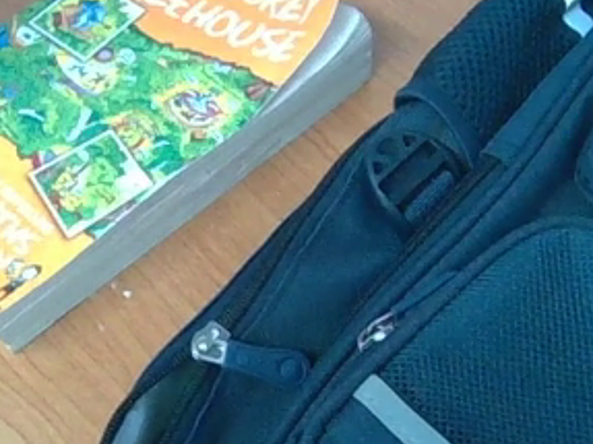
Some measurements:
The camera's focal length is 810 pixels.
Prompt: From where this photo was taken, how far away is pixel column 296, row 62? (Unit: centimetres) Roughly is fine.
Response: 34 cm

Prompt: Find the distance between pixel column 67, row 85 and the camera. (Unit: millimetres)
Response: 348 mm

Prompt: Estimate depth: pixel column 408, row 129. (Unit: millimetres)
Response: 296 mm

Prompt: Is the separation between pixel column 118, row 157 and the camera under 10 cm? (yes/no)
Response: no

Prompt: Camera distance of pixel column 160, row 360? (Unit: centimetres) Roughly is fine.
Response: 26 cm

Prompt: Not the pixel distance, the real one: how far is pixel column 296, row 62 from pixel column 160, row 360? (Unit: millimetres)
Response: 142 mm

